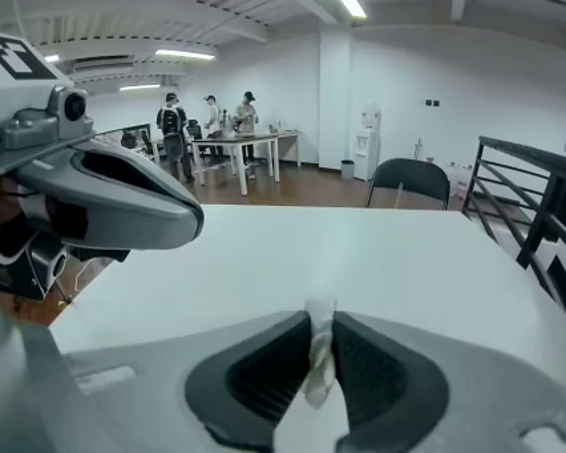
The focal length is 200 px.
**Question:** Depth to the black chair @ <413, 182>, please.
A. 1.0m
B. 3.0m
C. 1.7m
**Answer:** A. 1.0m

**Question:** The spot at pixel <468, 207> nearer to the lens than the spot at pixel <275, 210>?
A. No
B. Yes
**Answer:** A. No

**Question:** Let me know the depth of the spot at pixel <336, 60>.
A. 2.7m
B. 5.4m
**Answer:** A. 2.7m

